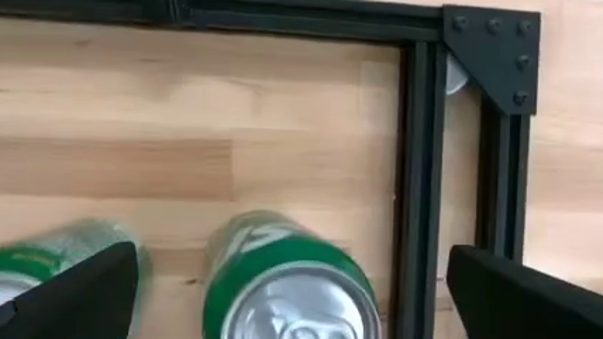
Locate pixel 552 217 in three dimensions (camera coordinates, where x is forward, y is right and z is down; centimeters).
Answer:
(30.8, 16.1, 3.1)

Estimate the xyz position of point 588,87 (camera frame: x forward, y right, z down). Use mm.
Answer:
(307, 181, -52)

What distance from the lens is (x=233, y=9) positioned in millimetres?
248

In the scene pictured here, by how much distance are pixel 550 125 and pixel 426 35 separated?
0.105 meters

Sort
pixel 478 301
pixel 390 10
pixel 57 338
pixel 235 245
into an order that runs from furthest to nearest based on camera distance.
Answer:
pixel 390 10, pixel 235 245, pixel 478 301, pixel 57 338

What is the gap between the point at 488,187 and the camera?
0.290 metres

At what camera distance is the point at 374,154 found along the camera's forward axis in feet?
0.926

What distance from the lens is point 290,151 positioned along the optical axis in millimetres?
271

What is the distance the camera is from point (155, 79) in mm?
252

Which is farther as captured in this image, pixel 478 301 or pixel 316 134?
pixel 316 134

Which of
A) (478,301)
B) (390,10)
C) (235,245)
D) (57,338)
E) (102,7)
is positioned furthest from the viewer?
(390,10)

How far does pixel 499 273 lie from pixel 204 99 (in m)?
0.200

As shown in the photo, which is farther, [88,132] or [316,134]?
[316,134]

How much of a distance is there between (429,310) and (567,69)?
17.5 centimetres

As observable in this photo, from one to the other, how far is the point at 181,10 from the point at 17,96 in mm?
102

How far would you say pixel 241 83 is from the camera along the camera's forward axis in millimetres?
262

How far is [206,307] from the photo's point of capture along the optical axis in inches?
6.06

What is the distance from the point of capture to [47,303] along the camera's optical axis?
2.71 inches

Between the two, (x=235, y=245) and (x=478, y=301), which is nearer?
(x=478, y=301)

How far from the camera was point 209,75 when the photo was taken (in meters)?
0.258

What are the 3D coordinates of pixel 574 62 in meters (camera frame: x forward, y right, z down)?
(0.304, 0.171, -0.067)

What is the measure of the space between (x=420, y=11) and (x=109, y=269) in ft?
0.773
